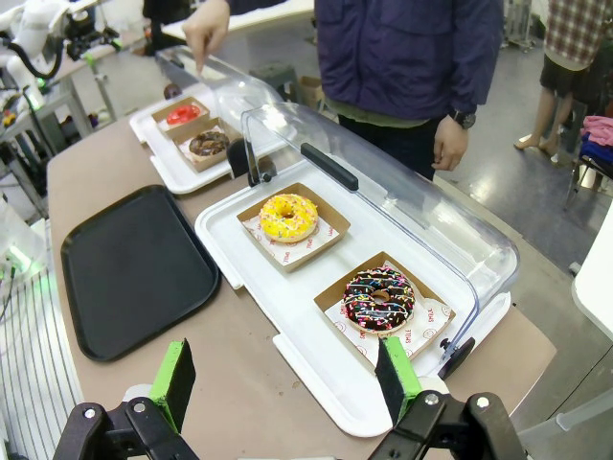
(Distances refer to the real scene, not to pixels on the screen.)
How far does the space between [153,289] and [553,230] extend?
176.4 cm

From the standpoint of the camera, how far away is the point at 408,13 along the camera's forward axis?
1.587 ft

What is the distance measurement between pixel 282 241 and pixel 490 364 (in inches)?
14.29

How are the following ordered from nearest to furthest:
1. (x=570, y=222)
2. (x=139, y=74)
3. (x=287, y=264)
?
(x=287, y=264)
(x=570, y=222)
(x=139, y=74)

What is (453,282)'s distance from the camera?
18.37 inches

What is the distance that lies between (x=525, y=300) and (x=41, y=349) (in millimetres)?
1646

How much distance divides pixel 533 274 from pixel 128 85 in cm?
314.2

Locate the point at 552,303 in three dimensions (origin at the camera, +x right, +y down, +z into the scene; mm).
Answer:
(1080, 268, 1218)

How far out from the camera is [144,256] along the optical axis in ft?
1.992

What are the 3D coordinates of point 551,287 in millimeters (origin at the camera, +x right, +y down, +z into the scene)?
(1105, 208, 1261)

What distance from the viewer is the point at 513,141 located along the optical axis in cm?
191.0

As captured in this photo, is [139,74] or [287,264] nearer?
[287,264]

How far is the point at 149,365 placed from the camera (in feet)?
1.546

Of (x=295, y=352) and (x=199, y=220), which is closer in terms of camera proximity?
(x=295, y=352)

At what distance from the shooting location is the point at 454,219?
44.1cm

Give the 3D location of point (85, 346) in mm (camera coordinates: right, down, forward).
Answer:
(-364, 178, 495)

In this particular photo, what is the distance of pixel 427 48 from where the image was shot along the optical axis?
52.1cm

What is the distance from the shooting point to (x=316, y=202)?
60.2 cm

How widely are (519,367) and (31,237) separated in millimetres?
1043

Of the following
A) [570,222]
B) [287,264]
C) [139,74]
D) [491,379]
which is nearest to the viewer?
[491,379]

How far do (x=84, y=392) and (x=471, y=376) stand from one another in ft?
1.889

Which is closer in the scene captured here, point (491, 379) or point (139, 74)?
point (491, 379)

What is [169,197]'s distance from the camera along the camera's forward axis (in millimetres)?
698
